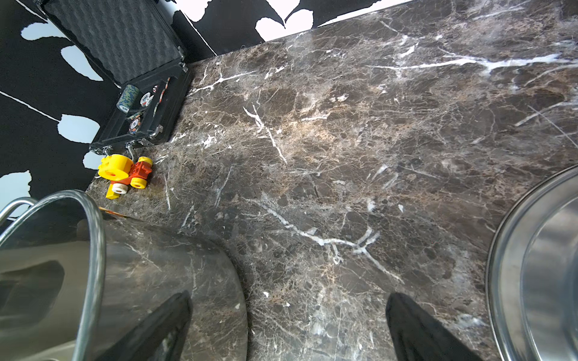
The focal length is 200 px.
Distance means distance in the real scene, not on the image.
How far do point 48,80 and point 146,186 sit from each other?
394 mm

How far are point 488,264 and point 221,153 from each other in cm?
37.6

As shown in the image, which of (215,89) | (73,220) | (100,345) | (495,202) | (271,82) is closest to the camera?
(100,345)

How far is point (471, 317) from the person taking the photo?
0.557 ft

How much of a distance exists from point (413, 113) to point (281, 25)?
0.361m

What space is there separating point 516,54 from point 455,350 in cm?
33.1

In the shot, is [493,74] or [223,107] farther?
[223,107]

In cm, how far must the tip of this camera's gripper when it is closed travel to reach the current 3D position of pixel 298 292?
15.2

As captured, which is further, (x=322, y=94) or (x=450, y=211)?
(x=322, y=94)

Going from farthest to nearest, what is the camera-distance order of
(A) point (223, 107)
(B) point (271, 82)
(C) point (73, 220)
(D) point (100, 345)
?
1. (A) point (223, 107)
2. (B) point (271, 82)
3. (C) point (73, 220)
4. (D) point (100, 345)

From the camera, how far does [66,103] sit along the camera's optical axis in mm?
537

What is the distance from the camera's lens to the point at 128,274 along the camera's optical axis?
14.2cm

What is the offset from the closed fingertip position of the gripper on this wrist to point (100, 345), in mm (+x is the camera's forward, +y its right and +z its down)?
(17, -104, 32)

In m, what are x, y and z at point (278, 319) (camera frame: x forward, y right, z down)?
(0.230, -0.009, 0.142)

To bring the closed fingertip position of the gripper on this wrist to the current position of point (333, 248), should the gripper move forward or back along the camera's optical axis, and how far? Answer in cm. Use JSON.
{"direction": "forward", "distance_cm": 13.9}

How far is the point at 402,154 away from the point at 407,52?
158 mm

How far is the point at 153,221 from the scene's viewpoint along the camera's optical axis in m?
0.382

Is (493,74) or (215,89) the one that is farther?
(215,89)

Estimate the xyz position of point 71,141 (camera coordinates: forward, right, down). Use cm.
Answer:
(55.1, -58.5, -11.1)

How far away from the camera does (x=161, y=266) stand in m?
0.171

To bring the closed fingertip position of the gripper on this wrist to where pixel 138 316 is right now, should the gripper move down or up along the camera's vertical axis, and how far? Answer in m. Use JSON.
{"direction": "down", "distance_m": 0.031}

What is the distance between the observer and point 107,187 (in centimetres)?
50.3

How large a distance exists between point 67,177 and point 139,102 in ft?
0.880

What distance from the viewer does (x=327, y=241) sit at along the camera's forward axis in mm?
240

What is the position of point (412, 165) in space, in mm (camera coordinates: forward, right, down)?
(233, 146, -21)

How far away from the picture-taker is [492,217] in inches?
7.38

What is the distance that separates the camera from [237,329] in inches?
8.82
